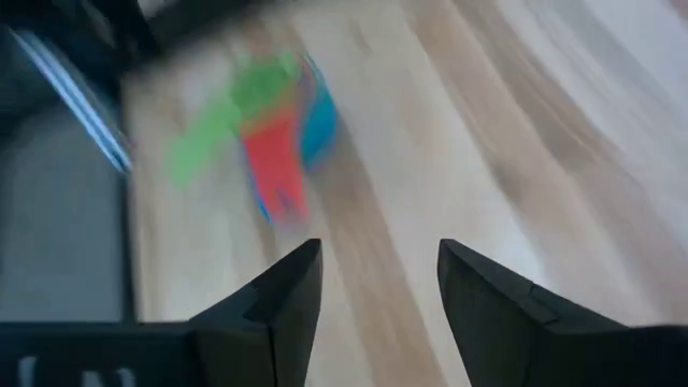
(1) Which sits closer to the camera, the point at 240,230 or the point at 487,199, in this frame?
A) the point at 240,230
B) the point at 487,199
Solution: B
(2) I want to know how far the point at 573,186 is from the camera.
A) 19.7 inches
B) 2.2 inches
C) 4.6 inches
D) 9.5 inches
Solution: D
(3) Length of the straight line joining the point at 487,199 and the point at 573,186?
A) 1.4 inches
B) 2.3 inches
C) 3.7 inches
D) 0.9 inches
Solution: B
